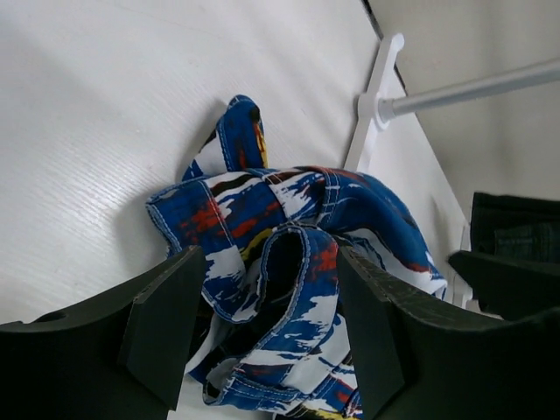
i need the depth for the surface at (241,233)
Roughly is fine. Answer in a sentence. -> The image puts the surface at (241,233) at a depth of 22 cm.
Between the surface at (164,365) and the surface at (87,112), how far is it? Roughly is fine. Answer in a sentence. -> The straight-line distance between the surface at (87,112) and the surface at (164,365) is 18 cm.
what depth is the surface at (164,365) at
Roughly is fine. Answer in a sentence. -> The camera sees the surface at (164,365) at a depth of 10 cm.
